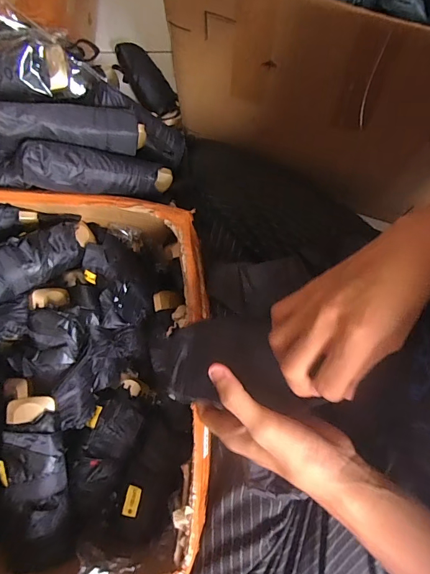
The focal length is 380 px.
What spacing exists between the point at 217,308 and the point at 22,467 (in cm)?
27.6

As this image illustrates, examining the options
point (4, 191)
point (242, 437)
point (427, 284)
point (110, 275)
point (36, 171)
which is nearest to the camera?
point (427, 284)

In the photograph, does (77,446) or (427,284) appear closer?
(427,284)

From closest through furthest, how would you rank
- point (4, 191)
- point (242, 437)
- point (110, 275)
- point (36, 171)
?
point (242, 437) → point (36, 171) → point (4, 191) → point (110, 275)

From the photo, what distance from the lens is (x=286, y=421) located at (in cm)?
27.5

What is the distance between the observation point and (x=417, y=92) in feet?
1.193

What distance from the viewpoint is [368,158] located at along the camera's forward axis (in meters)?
0.478

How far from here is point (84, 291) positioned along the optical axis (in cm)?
51.9

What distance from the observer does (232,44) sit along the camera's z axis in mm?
398

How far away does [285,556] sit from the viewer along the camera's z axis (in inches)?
16.47

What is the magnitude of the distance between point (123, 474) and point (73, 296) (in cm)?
23.3

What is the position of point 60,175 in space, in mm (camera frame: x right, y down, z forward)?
(-167, -122, 412)

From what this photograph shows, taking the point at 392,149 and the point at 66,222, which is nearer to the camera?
the point at 392,149

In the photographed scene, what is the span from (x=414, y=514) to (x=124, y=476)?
0.325 metres

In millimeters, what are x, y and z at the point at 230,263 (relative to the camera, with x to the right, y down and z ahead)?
(20, -30, 489)

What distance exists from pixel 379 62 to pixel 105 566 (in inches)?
21.11

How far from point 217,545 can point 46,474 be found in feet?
0.648

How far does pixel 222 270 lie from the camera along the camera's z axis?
0.488 metres

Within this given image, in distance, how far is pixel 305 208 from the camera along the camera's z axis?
0.526 meters

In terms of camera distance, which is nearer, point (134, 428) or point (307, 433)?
point (307, 433)

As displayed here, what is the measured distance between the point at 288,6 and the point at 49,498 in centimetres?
54.1

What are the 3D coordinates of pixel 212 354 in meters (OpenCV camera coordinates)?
(-0.002, 0.058, 0.338)

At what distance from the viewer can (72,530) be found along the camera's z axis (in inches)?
18.03
